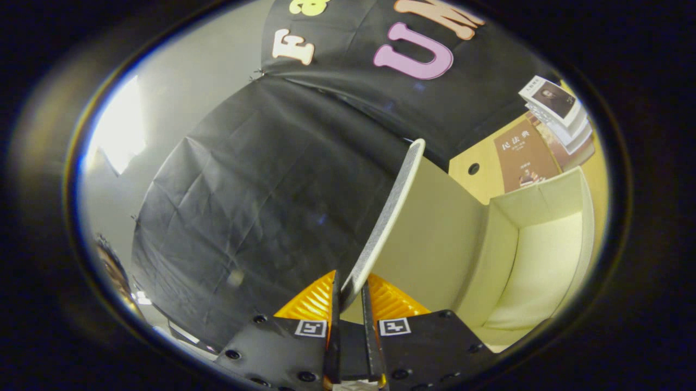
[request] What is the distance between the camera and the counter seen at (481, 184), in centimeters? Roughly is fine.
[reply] Depth: 49 cm.
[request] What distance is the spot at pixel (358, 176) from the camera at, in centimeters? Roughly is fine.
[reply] 79 cm, roughly.
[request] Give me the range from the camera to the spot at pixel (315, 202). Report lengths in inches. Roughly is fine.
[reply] The spot at pixel (315, 202) sits about 29 in away.
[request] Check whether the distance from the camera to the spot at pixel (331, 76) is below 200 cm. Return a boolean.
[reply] true
